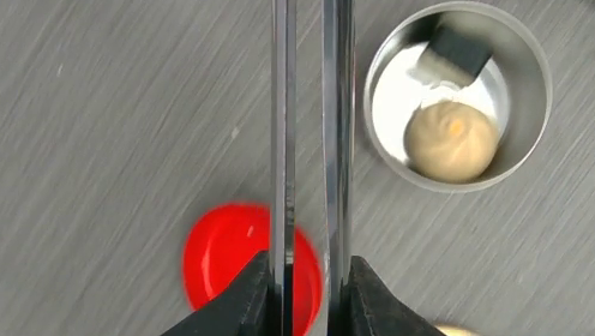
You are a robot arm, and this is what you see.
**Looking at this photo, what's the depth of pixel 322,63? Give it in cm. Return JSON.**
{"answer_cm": 39.3}

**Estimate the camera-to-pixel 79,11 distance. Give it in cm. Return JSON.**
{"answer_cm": 41.0}

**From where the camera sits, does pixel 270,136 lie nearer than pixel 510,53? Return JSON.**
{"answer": false}

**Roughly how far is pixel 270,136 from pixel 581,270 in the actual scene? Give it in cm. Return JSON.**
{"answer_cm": 25.6}

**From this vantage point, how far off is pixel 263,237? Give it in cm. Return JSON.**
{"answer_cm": 37.9}

